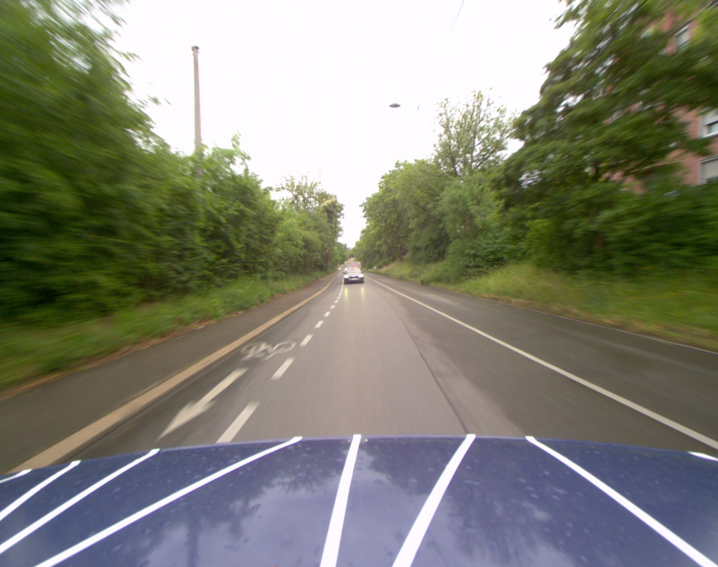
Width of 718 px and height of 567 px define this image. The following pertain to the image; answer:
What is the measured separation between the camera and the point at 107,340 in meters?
6.15

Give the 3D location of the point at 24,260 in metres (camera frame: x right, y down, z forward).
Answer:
(-4.72, -0.33, 4.72)

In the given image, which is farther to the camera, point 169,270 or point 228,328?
point 169,270

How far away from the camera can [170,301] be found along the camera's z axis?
881cm

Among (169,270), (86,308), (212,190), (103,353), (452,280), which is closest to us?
(103,353)

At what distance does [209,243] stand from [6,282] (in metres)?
7.04

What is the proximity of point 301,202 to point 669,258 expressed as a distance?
32658 millimetres

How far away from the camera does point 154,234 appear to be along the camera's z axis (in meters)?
7.93

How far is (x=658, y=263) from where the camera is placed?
8.93 metres

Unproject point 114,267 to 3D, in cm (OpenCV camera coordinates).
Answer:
(-473, -31, 649)

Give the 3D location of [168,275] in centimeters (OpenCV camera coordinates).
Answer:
(-491, -21, 869)

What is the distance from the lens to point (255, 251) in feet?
50.2

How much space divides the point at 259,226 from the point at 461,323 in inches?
388

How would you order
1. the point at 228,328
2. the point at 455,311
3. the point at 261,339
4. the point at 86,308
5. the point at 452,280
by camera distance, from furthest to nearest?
the point at 452,280 → the point at 455,311 → the point at 228,328 → the point at 261,339 → the point at 86,308

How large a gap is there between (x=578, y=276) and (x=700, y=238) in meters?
3.88

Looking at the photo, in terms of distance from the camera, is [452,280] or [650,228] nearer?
[650,228]

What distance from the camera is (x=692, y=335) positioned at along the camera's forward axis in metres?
6.69

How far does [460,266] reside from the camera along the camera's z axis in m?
20.5

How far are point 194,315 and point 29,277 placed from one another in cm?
407

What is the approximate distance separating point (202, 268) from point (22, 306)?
17.1ft

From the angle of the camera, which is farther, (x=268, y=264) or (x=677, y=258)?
(x=268, y=264)

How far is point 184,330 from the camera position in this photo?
8245mm

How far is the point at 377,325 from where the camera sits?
9423mm
